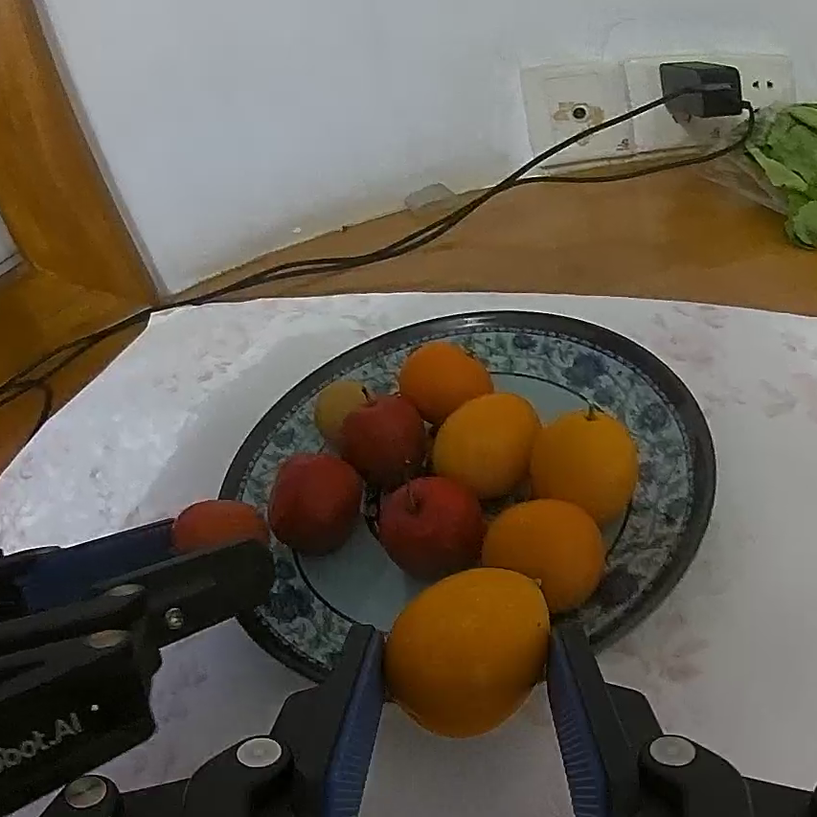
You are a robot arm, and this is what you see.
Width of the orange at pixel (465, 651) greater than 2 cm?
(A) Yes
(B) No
(A)
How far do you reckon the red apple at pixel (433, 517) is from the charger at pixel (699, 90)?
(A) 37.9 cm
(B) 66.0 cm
(A)
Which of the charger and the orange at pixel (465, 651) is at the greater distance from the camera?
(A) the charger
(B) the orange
(A)
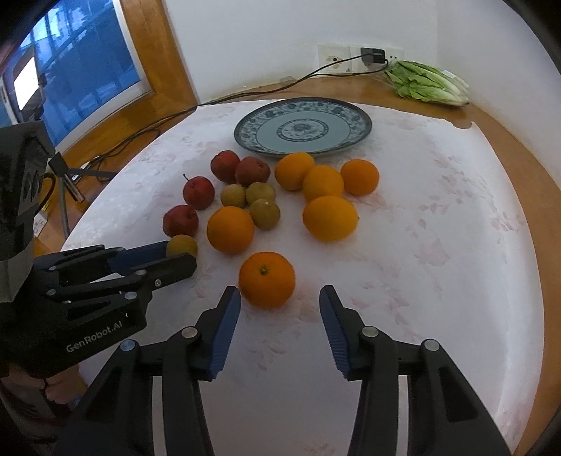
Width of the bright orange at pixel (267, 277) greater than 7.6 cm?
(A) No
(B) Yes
(A)
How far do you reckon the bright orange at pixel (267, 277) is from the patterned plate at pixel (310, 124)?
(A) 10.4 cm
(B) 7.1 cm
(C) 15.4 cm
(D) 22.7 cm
(D)
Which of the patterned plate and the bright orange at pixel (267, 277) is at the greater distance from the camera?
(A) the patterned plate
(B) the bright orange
(A)
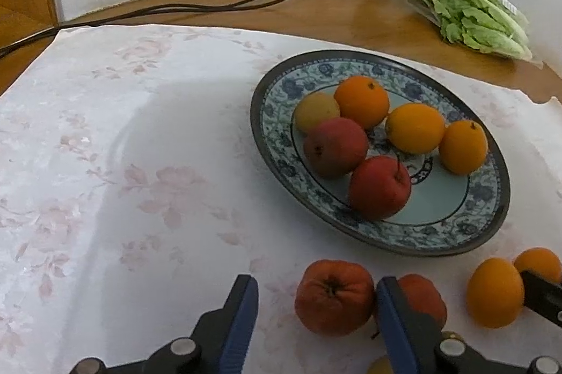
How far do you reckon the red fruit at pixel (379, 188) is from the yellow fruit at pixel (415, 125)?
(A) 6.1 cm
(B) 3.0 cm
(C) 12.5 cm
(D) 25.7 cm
(A)
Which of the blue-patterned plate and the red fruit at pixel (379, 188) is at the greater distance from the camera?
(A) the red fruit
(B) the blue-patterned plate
(B)
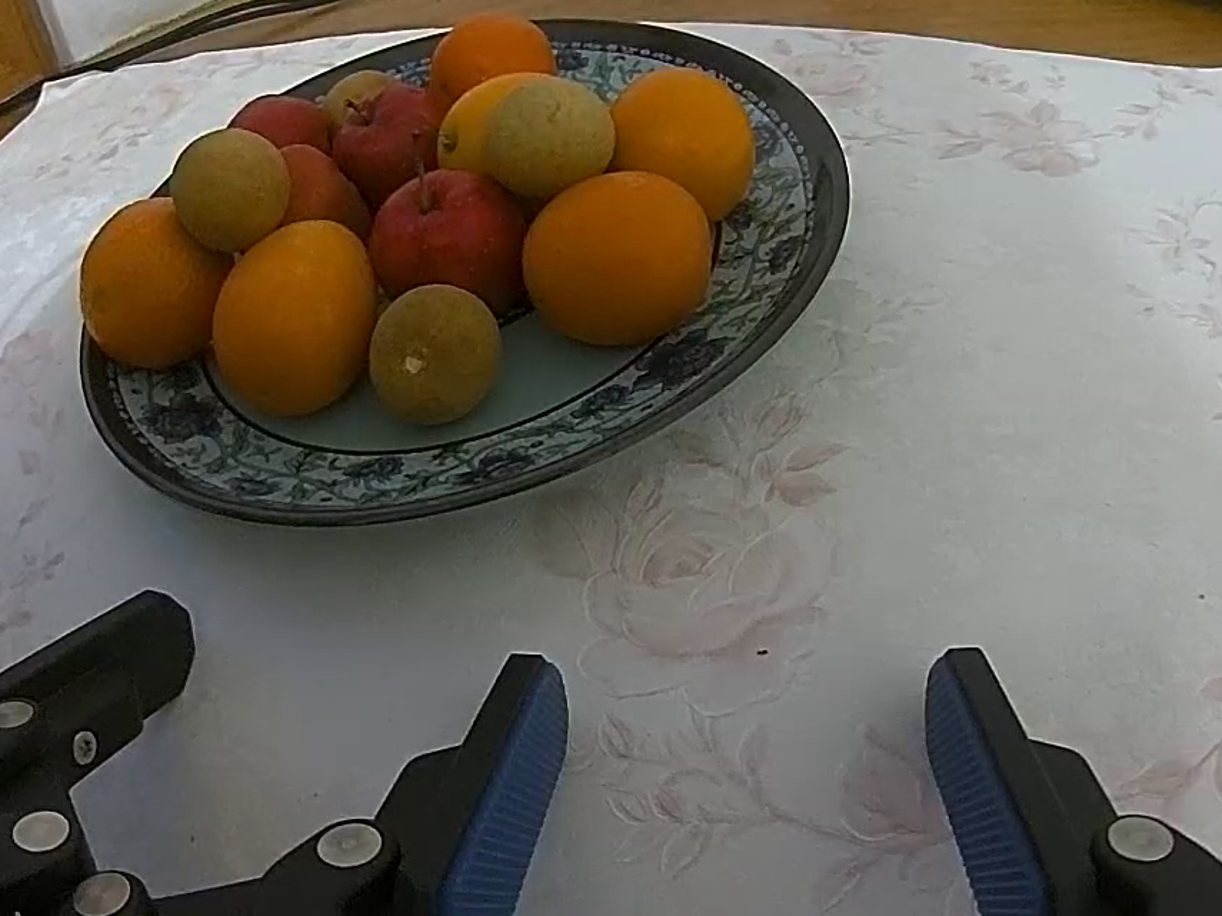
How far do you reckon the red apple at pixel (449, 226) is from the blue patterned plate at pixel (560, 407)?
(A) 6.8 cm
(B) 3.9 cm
(B)
